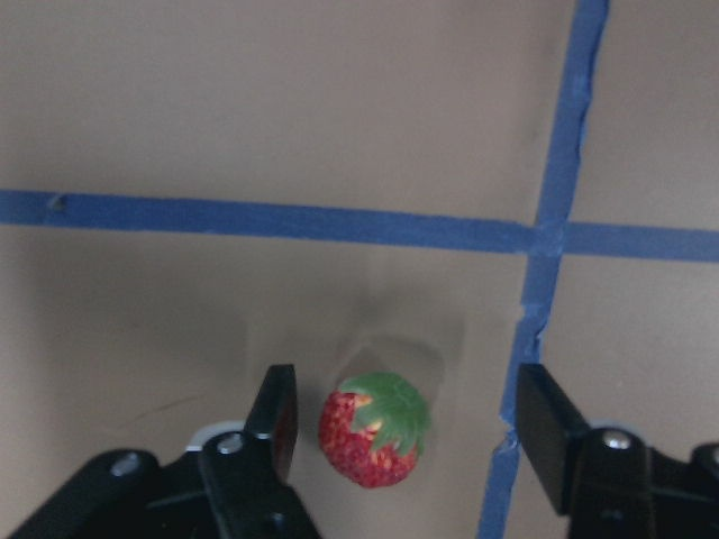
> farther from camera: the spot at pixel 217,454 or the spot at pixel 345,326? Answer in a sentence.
Given the spot at pixel 217,454 and the spot at pixel 345,326, the farther one from the lens is the spot at pixel 345,326.
